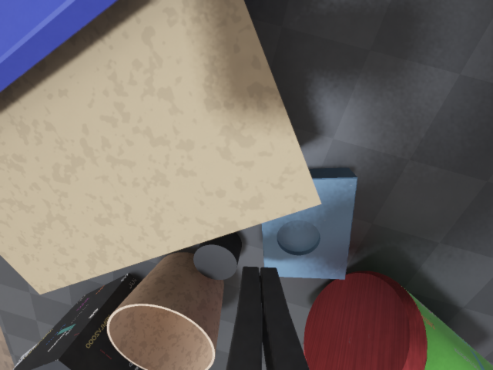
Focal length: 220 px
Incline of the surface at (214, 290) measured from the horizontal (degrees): 83
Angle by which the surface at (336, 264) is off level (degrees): 0
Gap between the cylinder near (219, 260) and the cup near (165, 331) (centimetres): 0.4
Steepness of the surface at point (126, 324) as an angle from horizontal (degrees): 84
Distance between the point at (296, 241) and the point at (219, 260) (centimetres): 5.0
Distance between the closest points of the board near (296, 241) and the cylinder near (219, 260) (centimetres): 1.7
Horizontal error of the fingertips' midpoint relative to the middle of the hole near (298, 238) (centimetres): 2.4
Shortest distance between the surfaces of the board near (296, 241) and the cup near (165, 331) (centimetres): 3.7
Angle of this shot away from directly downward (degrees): 24
